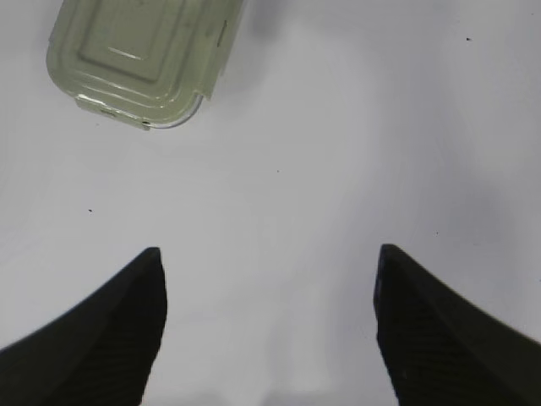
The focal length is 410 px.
Query: From the jaws, how far left or right is the lunch box seen at (x=139, y=58)? Reply in plain English.
Result: Laterally, the lunch box seen at (x=139, y=58) lies away from the gripper tips by 8 centimetres to the left.
Query: What's the z-distance of the lunch box seen at (x=139, y=58) from the camera? Reply in plain English.
Result: The camera's distance to the lunch box seen at (x=139, y=58) comes out to 26 centimetres.
